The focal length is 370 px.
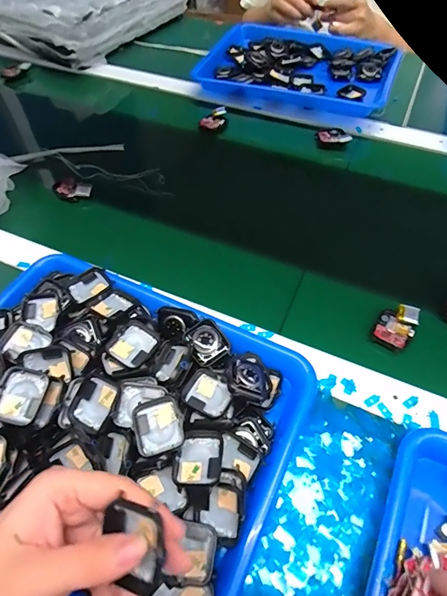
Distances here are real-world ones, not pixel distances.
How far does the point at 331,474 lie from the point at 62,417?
23.2cm

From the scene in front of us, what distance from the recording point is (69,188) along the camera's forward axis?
0.516 meters

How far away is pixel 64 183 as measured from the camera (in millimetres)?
515

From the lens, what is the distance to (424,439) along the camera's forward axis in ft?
0.996

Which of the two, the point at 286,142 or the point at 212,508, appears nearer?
the point at 212,508

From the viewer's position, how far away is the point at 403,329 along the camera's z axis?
387mm

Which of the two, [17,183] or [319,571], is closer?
[319,571]

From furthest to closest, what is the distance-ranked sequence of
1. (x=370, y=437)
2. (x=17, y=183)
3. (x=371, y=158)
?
(x=371, y=158), (x=17, y=183), (x=370, y=437)

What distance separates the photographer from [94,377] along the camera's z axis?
31.3 cm

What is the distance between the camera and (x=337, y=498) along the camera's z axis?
305mm

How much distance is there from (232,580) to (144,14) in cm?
91.4

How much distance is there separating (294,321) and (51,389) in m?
0.250

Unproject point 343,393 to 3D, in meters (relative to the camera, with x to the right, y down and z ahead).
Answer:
(0.115, 0.092, 0.353)

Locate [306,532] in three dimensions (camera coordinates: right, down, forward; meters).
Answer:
(0.066, 0.186, 0.291)

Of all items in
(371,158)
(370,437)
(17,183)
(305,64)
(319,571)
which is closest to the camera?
(319,571)

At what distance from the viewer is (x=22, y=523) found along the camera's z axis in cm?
19.9

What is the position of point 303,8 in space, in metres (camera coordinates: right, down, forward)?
(0.155, -0.560, 0.712)

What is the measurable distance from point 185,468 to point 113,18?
790mm

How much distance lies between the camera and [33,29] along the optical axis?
2.388 feet

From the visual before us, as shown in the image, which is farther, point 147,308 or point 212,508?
point 147,308

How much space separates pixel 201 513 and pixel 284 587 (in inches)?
3.12

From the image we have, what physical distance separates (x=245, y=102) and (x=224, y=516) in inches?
24.50

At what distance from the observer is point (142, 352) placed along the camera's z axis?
33.9 centimetres
